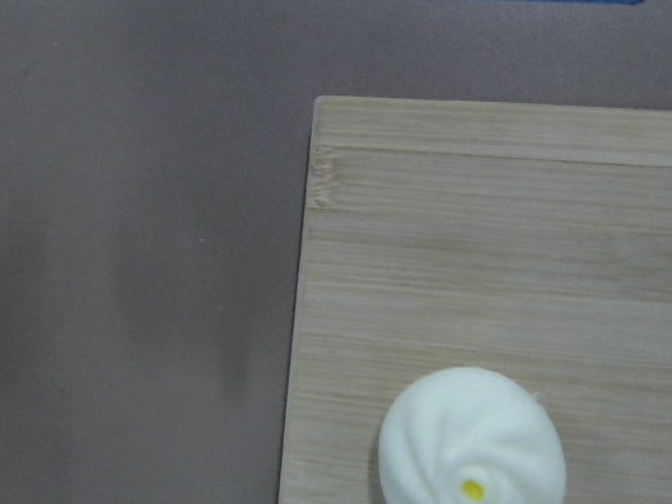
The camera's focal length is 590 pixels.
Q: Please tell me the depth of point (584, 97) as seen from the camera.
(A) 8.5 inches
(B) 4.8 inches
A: (A)
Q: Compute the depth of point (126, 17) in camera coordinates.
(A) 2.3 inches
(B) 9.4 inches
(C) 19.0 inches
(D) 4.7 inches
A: (B)
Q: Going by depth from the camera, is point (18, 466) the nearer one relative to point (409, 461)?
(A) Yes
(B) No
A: (B)
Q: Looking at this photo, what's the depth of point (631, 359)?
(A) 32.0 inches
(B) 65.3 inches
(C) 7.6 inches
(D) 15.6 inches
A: (C)
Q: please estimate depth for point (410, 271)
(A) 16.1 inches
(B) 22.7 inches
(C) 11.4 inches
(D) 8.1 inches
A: (D)
